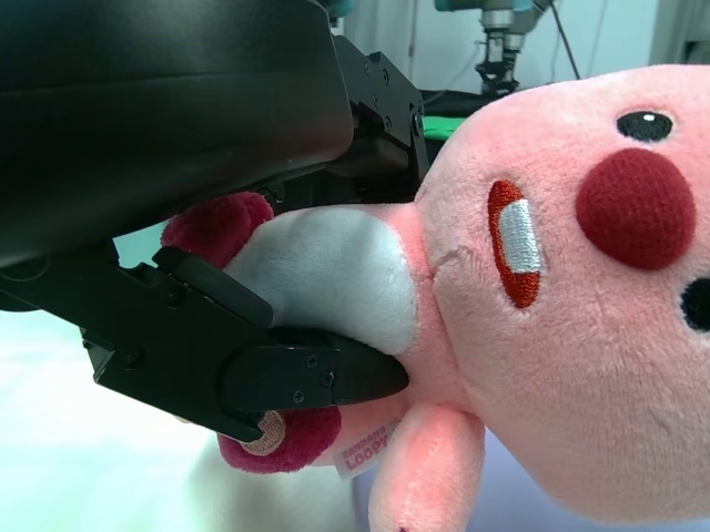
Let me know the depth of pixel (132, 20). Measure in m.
About 0.055 meters.
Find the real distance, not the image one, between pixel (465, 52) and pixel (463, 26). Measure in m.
About 0.096 meters.
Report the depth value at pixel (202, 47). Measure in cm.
About 6.0 centimeters.
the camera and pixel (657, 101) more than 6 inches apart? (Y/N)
N.
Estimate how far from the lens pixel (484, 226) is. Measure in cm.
About 8.7 centimeters.
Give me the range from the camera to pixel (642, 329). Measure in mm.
About 73 millimeters.
